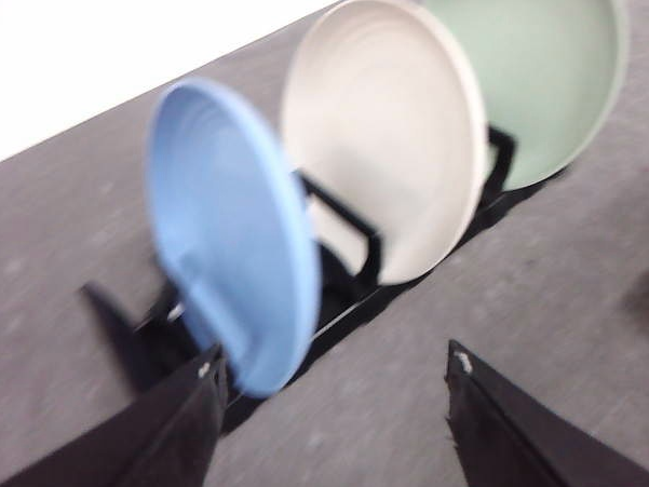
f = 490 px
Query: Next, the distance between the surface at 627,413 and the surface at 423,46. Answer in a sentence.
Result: The actual distance between the surface at 627,413 and the surface at 423,46 is close to 27.2 cm.
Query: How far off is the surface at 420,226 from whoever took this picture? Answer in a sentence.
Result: The range from the camera to the surface at 420,226 is 36.0 cm.
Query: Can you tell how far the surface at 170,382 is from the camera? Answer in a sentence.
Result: Along the camera's viewing axis, the surface at 170,382 is 10.4 cm out.
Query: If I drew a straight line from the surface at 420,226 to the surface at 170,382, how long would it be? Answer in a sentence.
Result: The segment joining the surface at 420,226 and the surface at 170,382 has a length of 28.0 cm.
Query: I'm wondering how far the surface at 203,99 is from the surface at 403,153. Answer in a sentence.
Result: In the real scene, the surface at 403,153 and the surface at 203,99 are separated by 15.0 cm, point to point.
